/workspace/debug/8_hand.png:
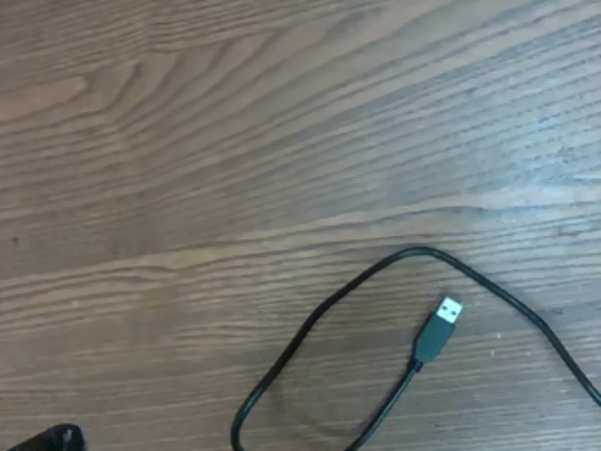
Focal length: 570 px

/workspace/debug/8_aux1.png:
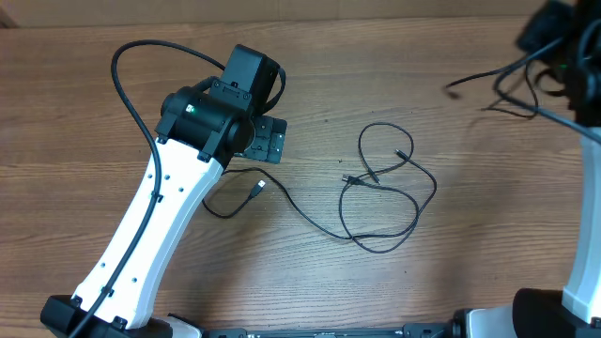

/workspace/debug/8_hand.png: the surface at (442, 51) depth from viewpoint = 13.1 in
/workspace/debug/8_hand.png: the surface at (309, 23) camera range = 13.9 in
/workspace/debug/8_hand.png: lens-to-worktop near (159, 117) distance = 14.9 in
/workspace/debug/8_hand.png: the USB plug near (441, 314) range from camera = 12.5 in
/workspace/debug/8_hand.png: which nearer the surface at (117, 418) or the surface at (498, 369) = the surface at (498, 369)
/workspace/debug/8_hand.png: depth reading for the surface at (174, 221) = 14.8 in
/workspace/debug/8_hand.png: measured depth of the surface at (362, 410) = 13.3 in
